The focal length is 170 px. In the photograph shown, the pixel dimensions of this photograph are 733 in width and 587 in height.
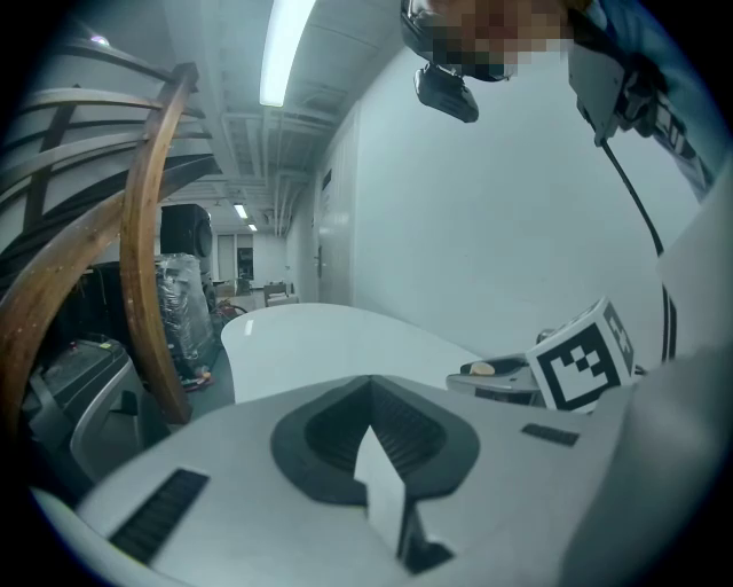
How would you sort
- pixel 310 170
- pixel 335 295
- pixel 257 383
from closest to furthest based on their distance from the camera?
pixel 257 383 → pixel 335 295 → pixel 310 170

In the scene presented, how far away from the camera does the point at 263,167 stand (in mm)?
1656

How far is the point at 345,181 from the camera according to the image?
0.986 meters

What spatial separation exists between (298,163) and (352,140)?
4.514 ft

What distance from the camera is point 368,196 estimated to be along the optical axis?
29.98 inches

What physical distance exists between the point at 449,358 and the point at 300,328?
0.435m

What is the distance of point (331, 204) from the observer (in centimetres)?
123.3

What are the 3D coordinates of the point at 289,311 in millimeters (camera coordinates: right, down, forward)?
(-326, 77, 695)

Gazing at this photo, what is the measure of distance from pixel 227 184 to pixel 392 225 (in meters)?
2.898

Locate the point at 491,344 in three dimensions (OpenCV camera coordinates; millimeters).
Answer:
(288, 117, 333)

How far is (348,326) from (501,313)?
427 millimetres

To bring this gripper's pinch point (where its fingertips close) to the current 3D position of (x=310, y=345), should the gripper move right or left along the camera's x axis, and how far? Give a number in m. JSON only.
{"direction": "left", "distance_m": 0.149}

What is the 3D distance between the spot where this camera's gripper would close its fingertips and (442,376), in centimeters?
25.7

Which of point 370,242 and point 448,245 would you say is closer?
point 448,245

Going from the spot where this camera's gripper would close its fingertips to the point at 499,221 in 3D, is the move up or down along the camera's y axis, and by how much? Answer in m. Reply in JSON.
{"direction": "up", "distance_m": 0.207}

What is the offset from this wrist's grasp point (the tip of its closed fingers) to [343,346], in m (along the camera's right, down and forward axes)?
(-0.065, 0.082, 0.313)

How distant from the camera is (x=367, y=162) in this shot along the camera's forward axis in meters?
0.740

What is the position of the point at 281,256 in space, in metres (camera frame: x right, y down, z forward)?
(-1.887, -0.829, 3.577)

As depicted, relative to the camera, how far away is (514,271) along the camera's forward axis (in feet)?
0.933

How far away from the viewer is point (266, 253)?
3.387 m

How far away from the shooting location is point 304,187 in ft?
7.279

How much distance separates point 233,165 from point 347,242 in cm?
203.2

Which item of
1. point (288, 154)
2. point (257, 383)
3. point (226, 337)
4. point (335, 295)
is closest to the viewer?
point (257, 383)

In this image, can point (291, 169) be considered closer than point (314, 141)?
No

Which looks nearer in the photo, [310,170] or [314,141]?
[314,141]

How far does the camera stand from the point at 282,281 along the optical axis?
372.8 cm

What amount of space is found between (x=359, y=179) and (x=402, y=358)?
89.6 centimetres
